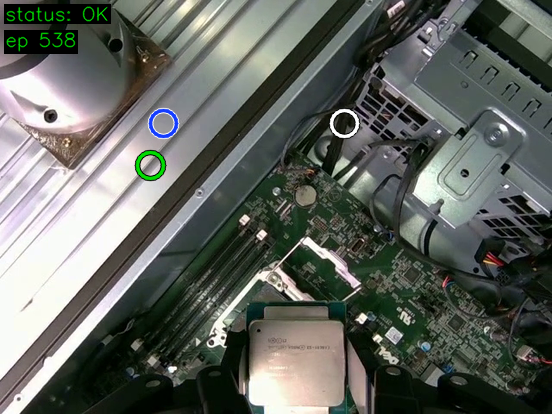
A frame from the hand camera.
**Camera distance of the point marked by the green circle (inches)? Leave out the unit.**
14.1

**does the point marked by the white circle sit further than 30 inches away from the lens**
no

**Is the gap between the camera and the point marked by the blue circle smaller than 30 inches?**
yes

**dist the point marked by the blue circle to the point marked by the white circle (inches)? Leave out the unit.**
7.4

